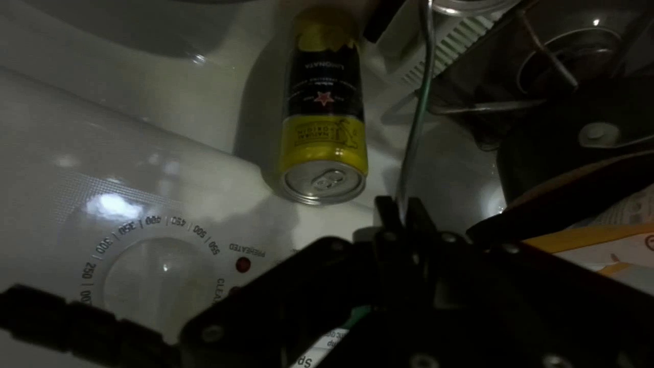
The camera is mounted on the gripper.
The estimated depth of the point at (215,153) from the camera is 9.3 inches.
The estimated depth of the point at (28,106) from the camera is 7.2 inches.
In this image, the point at (604,272) is behind the point at (635,228) by roughly 1.5 inches.
The point at (166,89) appears at a camera distance of 11.1 inches.
In camera coordinates, the point at (149,174) has a depth of 8.1 inches.
The point at (630,206) is at a depth of 9.4 inches.
The point at (630,206) and the point at (28,106) sit about 13.6 inches from each other.
